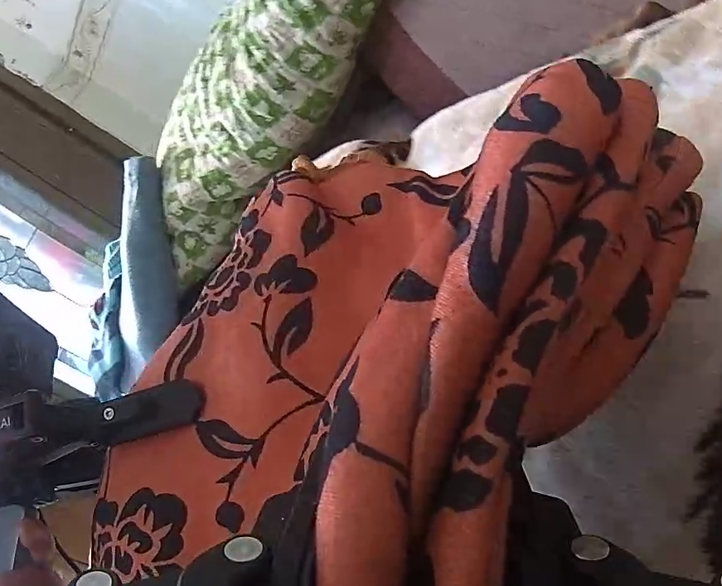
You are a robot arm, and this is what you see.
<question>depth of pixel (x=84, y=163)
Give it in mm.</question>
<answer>1138 mm</answer>
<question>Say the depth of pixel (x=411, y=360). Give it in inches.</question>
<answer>3.4 in</answer>
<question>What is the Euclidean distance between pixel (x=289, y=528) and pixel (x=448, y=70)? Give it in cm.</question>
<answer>46.4 cm</answer>
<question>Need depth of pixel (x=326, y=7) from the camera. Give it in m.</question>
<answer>0.398 m</answer>
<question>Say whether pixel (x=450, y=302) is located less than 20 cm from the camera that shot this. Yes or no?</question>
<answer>yes</answer>
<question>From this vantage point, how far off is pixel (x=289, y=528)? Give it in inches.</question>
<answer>3.3 in</answer>
